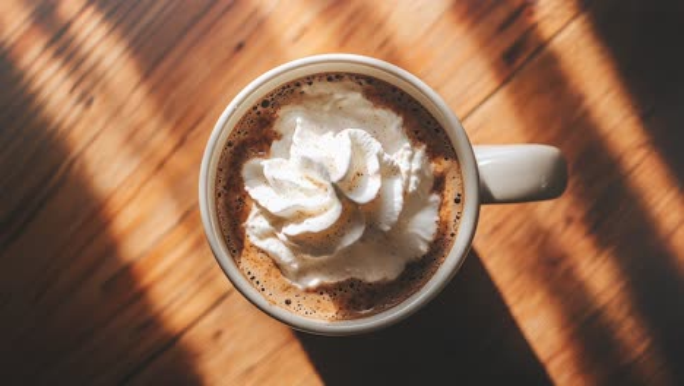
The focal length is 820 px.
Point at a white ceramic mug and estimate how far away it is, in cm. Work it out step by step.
Pixel: (474, 163)
Opposite edges: (199, 189), (564, 174)
Size in the image = √((564 - 199)² + (189 - 174)²) = 365 px
Actual size ≈ 11.9 cm
Distance = focal length × actual size / size in the image = 820 × 11.9 / 365 = 26.7 cm
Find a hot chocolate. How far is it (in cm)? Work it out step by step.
Pixel: (338, 196)
Opposite edges: (326, 319), (352, 73)
Size in the image = √((352 - 326)² + (319 - 73)²) = 247 px
Actual size ≈ 8.3 cm
Distance = focal length × actual size / size in the image = 820 × 8.3 / 247 = 27.6 cm
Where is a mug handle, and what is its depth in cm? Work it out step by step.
Pixel: (521, 173)
Opposite edges: (480, 173), (566, 173)
Size in the image = 566 - 480 = 86 px
Actual size ≈ 2.8 cm
Distance = focal length × actual size / size in the image = 820 × 2.8 / 86 = 26.7 cm
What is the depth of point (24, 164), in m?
0.334
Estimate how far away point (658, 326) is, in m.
0.326
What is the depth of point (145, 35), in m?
0.331
